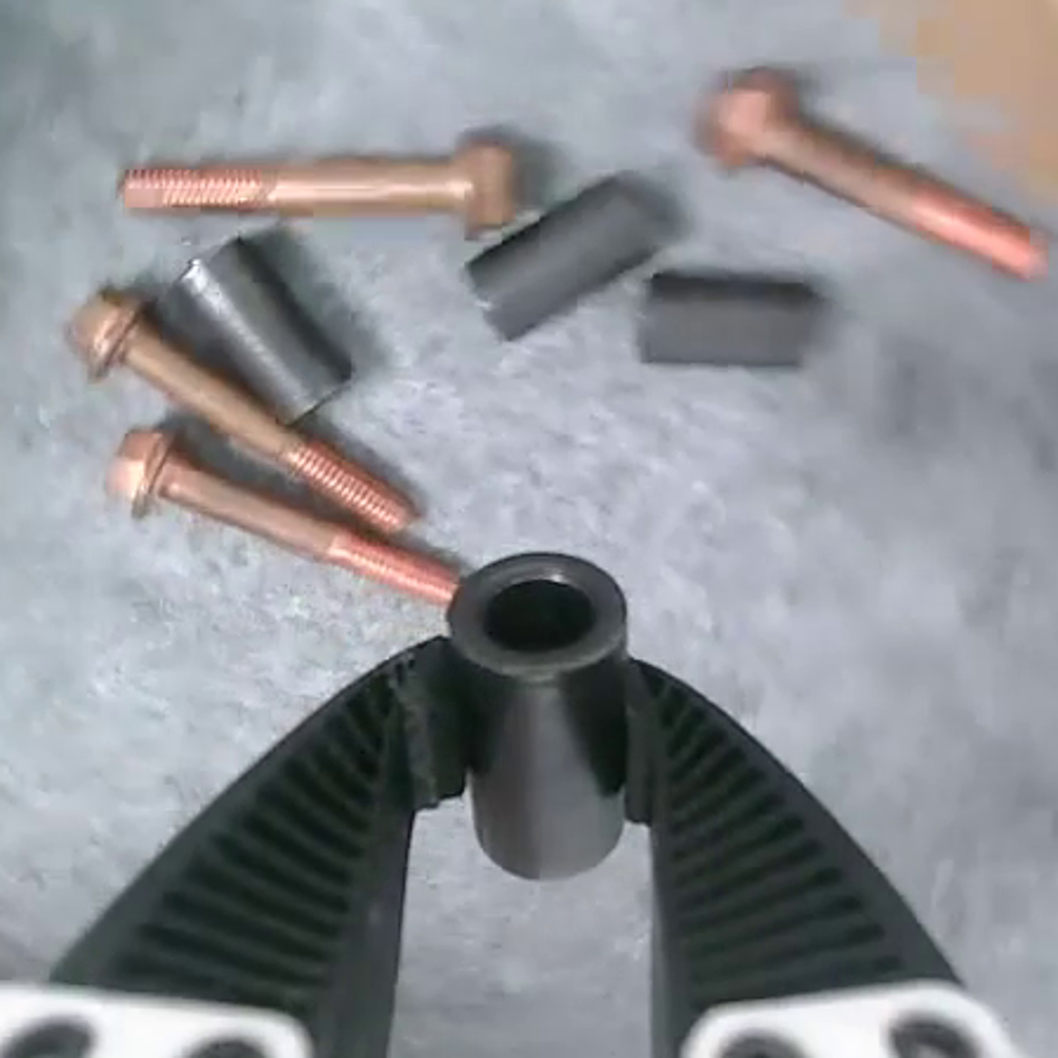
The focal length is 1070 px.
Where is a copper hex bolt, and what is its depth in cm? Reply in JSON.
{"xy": [144, 472], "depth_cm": 21.7}
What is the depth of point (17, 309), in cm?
21.7
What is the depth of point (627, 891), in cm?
26.9
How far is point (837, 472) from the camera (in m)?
0.24
